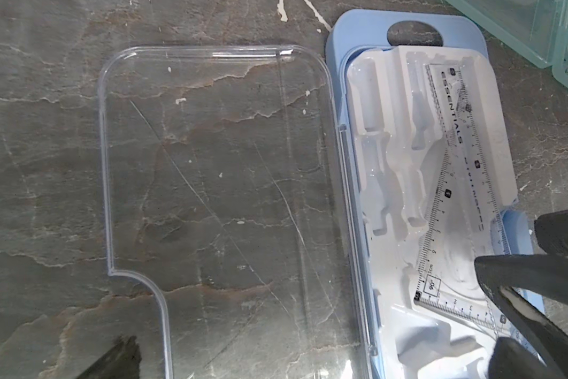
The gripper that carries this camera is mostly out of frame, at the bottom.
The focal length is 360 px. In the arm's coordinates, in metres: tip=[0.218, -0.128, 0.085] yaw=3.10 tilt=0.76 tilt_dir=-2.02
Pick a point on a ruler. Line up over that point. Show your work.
Ruler: at (450, 293)
Going straight down, the gripper lands at: (256, 317)
Gap right in the picture ~ 0.095 m
Gap up in the picture ~ 0.007 m
Picture right, in the arm's axes = (cos(yaw), sin(yaw)) = (cos(3.10), sin(3.10)) = (-0.999, 0.042)
Picture up, in the arm's axes = (-sin(yaw), cos(yaw)) = (-0.042, -0.999)
Move = gap right * picture right + gap up * picture up = 0.095 * (-0.999, 0.042) + 0.007 * (-0.042, -0.999) = (-0.095, -0.003) m
New position = tip + move = (0.218, -0.128) + (-0.095, -0.003) = (0.123, -0.131) m
Length of the move = sqrt((-0.095)**2 + (-0.003)**2) = 0.095 m
Lined up already (within 0.02 m)? 0.095 >= 0.02, so no
